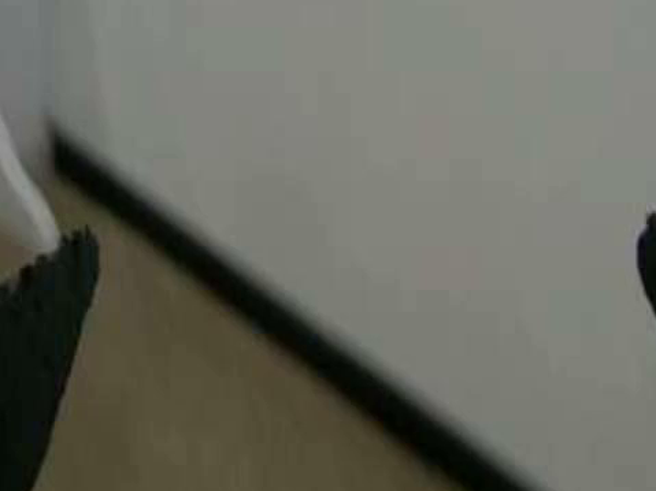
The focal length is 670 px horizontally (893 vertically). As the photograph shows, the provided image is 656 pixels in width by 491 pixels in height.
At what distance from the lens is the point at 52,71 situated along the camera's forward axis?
859 mm

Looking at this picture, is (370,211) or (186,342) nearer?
(370,211)

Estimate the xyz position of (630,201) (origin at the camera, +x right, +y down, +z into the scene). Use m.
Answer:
(0.210, -0.023, 0.466)

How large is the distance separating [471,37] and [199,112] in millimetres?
314

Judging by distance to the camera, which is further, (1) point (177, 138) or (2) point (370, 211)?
(1) point (177, 138)

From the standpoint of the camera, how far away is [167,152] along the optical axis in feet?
2.485

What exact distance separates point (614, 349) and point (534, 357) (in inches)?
2.55

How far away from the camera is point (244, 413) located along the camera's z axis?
72.6 centimetres

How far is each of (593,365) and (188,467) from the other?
0.388 metres

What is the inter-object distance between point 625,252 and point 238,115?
14.35 inches

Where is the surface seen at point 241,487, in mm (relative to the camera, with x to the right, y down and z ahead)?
(-87, 182, 662)

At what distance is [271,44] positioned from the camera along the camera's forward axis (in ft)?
1.963

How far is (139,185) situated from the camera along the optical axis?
845 mm

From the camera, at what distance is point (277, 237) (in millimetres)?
688

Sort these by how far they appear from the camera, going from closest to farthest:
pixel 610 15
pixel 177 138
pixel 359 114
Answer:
1. pixel 610 15
2. pixel 359 114
3. pixel 177 138

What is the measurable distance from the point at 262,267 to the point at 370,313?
0.148 meters

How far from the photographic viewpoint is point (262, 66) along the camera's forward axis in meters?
0.614

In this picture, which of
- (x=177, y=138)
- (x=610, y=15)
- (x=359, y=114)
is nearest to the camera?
(x=610, y=15)

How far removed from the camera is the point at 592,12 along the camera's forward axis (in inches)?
17.61

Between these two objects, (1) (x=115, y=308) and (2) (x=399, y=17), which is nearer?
(2) (x=399, y=17)

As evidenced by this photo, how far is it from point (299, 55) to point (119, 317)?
0.344 m

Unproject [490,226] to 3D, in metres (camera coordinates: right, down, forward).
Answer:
(0.128, -0.011, 0.531)

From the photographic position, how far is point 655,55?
17.06 inches
